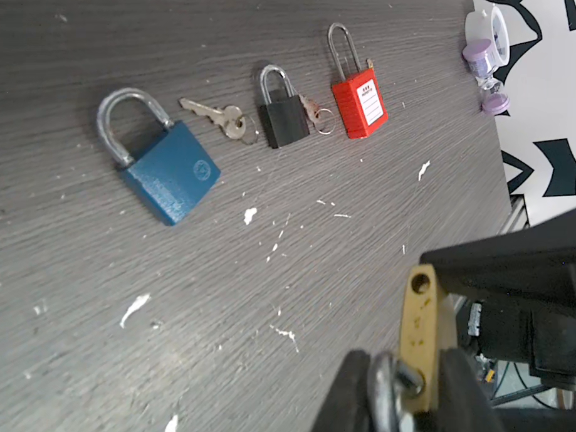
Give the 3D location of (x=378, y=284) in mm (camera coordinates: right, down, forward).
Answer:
(81, 55, 374)

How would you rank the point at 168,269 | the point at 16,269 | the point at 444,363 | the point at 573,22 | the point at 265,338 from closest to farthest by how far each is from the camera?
the point at 444,363 → the point at 16,269 → the point at 168,269 → the point at 265,338 → the point at 573,22

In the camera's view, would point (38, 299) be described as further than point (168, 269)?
No

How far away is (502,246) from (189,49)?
0.203 m

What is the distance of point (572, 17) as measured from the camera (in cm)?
53.9

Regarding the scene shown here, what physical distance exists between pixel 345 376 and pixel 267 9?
10.07 inches

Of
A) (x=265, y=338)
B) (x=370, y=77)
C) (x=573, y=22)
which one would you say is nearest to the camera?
(x=265, y=338)

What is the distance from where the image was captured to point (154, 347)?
241 millimetres

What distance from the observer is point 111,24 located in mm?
221

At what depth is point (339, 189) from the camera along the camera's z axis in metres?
0.339

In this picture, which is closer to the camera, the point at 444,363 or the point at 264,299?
the point at 444,363

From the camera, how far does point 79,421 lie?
0.722ft

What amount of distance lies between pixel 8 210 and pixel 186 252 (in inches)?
3.04

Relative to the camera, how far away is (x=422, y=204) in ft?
1.420

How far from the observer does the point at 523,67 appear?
617 mm

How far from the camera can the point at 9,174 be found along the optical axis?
19.9cm

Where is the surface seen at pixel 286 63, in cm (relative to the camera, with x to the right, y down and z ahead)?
(0.0, -10.2, 29.9)

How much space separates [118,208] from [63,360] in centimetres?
6.0

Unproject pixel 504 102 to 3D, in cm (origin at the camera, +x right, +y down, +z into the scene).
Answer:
(31.4, -15.1, 54.5)

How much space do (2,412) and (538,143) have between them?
714 millimetres

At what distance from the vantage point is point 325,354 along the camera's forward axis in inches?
12.79

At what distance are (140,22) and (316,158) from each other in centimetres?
14.2

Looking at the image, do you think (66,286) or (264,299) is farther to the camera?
(264,299)
